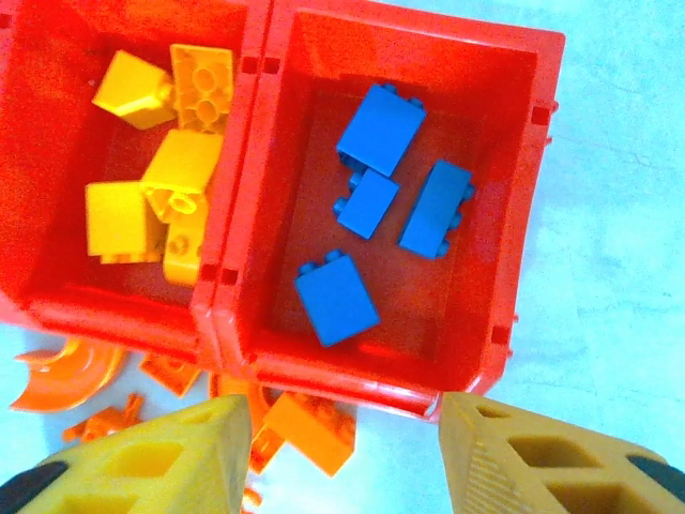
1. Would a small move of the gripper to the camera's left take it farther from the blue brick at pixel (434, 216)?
yes
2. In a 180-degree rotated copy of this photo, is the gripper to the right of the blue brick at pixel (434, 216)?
yes
